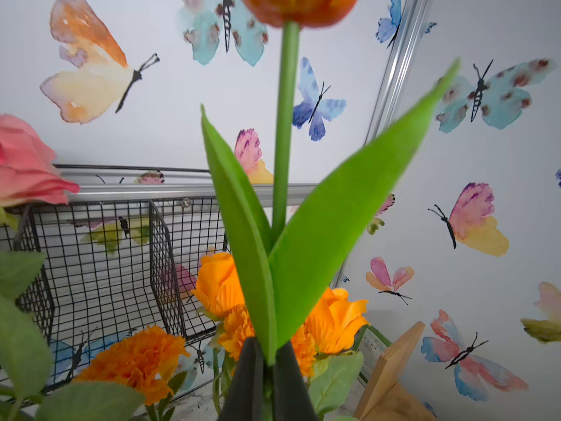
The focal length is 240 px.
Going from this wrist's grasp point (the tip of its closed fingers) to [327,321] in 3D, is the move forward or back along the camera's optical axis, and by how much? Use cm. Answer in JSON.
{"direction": "forward", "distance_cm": 10.4}

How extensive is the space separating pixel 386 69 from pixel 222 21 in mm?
372

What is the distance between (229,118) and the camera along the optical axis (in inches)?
13.85

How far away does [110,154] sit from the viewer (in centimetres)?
27.4

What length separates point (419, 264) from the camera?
55.7 cm

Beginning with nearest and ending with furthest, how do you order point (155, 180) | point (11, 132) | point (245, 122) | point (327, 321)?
point (11, 132) < point (327, 321) < point (155, 180) < point (245, 122)

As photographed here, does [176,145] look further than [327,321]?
Yes

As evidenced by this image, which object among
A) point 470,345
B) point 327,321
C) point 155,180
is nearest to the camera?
point 327,321

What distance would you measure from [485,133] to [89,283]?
67.4cm

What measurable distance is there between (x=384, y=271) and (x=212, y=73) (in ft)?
1.861

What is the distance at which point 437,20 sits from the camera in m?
0.474

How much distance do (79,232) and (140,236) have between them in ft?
0.229

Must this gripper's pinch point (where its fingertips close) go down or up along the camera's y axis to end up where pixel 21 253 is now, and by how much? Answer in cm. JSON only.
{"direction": "up", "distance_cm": 2.5}

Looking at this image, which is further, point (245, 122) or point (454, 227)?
point (454, 227)

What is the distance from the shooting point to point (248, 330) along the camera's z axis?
0.183 m

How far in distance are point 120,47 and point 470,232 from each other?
62.4 cm

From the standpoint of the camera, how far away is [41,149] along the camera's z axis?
152mm

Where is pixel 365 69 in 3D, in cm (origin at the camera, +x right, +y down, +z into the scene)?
(16.7, -26.1, 48.5)

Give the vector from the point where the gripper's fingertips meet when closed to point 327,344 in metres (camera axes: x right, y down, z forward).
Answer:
(0.044, 0.051, 0.100)

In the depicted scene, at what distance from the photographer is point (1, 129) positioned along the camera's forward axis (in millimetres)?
125

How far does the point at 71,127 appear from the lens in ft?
0.797

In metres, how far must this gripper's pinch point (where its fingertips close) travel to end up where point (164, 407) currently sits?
0.113

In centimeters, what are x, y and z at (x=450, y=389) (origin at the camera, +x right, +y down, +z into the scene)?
(35.9, 35.8, 52.2)

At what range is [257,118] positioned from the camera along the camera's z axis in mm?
381

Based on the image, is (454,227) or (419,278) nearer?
(454,227)

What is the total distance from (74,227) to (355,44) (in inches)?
20.55

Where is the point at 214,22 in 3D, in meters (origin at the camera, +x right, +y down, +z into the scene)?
(-0.084, -0.220, 0.294)
